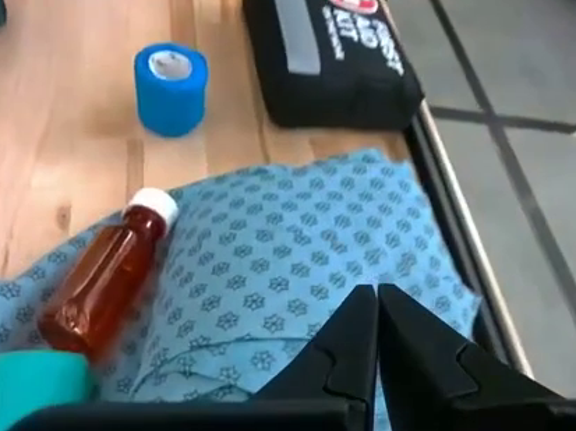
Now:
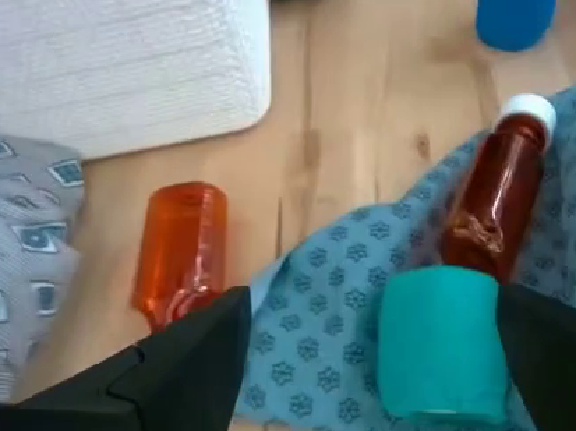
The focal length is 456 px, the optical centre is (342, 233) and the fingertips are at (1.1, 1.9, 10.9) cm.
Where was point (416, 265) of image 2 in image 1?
[13, 345]
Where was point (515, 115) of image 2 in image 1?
[138, 207]
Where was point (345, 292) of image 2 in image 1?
out of view
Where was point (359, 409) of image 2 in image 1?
out of view
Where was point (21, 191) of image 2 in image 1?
out of view
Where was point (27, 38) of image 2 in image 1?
out of view
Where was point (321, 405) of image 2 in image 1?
out of view
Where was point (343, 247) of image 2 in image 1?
out of view
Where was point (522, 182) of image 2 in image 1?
[124, 271]
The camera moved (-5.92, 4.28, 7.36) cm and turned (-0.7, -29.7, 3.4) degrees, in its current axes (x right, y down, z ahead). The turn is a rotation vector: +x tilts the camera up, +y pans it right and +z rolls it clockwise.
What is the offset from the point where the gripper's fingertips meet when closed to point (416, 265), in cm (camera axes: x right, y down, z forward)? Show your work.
Same point in image 1: (13, 345)
Lens distortion: small
With the camera's turn undone = (13, 345) rotated by (0.7, 29.7, -3.4) degrees = (299, 329)
Shift in x = 299 − 416 = -117 px
Pixels from centre = 299 − 342 = -43 px
Depth = (focal length × move right − pixels from centre × move ahead) ÷ shift = (456 × (-5.92) − (-43) × 7.36) ÷ (-117) = (-2699.52 − (-316.48)) ÷ (-117) = -2383.04 ÷ (-117) = 20.4 cm
Right of the camera = (x − centre x) × depth ÷ focal length = (416 − 342) × 20.4 ÷ 456 = 3.3 cm
Down from the camera = (y − centre y) × depth ÷ focal length = (265 − 233) × 20.4 ÷ 456 = 1.4 cm
From the fingertips = (right, down, depth) − fingertips = (3.3, 1.4, 20.4) − (1.1, 1.9, 10.9) = (2.2, -0.5, 9.5) cm
If I closed now, would that point be between the fingertips? no
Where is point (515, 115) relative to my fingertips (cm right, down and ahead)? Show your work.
Same point in image 1: (138, 207)
Lens distortion: small
With the camera's turn undone = (138, 207) rotated by (0.7, 29.7, -3.4) degrees = (385, 208)
Shift in x = 385 − 515 = -130 px
Pixels from centre = 385 − 342 = 43 px
Depth = (focal length × move right − pixels from centre × move ahead) ÷ shift = (456 × (-5.92) − 43 × 7.36) ÷ (-130) = (-2699.52 − 316.48) ÷ (-130) = -3016 ÷ (-130) = 23.2 cm
Right of the camera = (x − centre x) × depth ÷ focal length = (515 − 342) × 23.2 ÷ 456 = 8.8 cm
Down from the camera = (y − centre y) × depth ÷ focal length = (115 − 233) × 23.2 ÷ 456 = -6.0 cm
From the fingertips = (right, down, depth) − fingertips = (8.8, -6.0, 23.2) − (1.1, 1.9, 10.9) = (7.7, -7.9, 12.3) cm
If I closed now, would that point be between the fingertips? no
